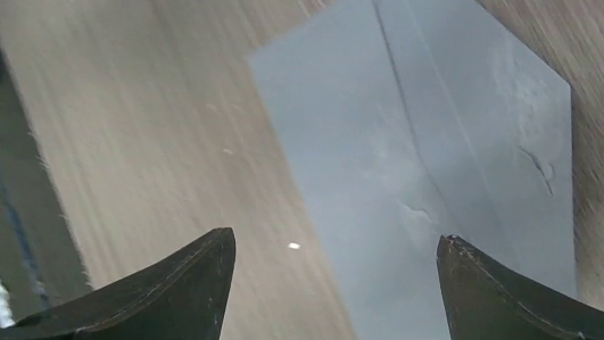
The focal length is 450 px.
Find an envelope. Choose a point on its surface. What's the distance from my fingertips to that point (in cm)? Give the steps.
Where the fingertips would meet: at (333, 245), depth ~ 14.9 cm
Envelope: at (422, 124), depth ~ 25.7 cm
Forward = object depth - fingertip depth = 25.7 - 14.9 = 10.8 cm
Right of the fingertips ~ 4.9 cm
Down from the fingertips ~ -5.7 cm
Distance = sqrt(forward**2 + right**2 + down**2) = sqrt(10.8**2 + 4.9**2 + (-5.7)**2) = 13.2 cm
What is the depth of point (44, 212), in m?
0.38
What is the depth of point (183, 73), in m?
0.32
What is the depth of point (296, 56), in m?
0.28
